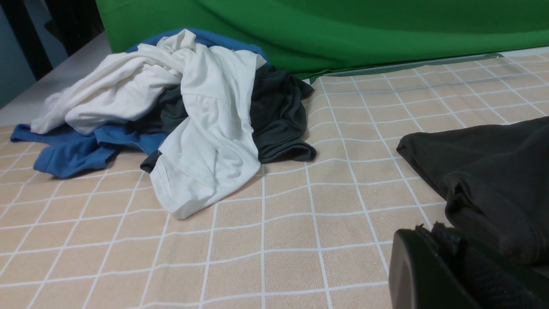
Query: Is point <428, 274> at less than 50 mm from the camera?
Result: no
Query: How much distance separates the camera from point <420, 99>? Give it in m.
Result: Approximately 0.518 m.
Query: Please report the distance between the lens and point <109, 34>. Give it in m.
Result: Looks like 0.641 m.
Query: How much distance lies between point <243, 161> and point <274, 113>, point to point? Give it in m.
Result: Straight line: 0.105 m.
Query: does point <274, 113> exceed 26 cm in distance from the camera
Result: yes
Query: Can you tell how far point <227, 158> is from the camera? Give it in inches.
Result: I'd estimate 16.7 in.
